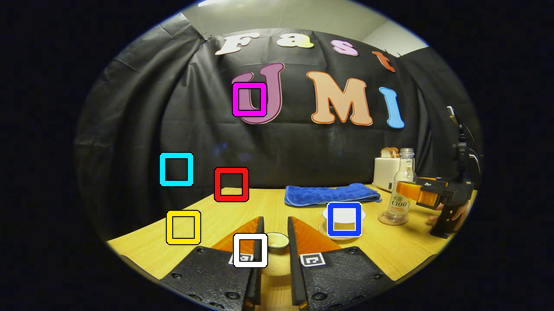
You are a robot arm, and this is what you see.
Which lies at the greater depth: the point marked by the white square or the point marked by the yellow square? the point marked by the yellow square
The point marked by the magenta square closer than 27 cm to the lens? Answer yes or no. no
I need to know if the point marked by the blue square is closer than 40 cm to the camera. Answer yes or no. yes
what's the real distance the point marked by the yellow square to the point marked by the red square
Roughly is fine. 44 cm
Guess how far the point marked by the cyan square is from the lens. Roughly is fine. 53 cm
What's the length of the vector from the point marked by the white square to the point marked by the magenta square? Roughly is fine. 63 cm
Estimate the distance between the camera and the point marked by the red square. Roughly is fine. 66 cm
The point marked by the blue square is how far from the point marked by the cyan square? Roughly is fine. 68 cm
